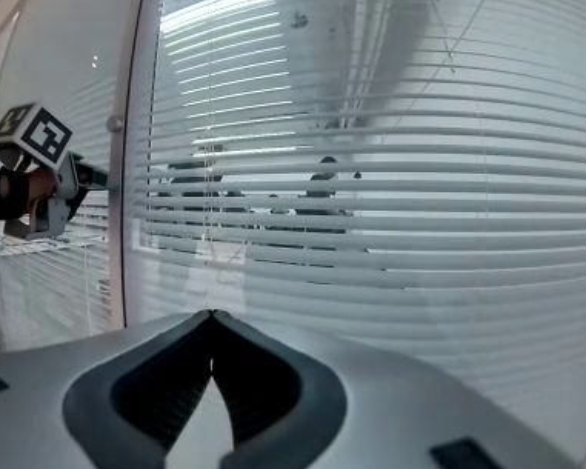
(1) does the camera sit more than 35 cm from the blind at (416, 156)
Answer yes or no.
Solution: No
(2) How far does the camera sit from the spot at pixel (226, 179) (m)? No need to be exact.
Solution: 0.30 m or so.
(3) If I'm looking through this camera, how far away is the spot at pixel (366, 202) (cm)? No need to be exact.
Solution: Around 28 cm.
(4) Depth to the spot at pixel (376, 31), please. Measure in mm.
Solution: Somewhere near 254 mm.
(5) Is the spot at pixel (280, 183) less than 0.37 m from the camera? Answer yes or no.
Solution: Yes
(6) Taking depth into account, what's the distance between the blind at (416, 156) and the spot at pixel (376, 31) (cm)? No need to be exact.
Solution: The distance is about 18 cm.
